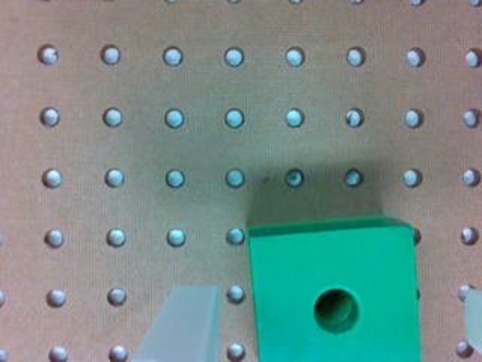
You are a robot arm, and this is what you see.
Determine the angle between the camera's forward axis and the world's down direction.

5°.

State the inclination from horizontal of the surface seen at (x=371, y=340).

1°.

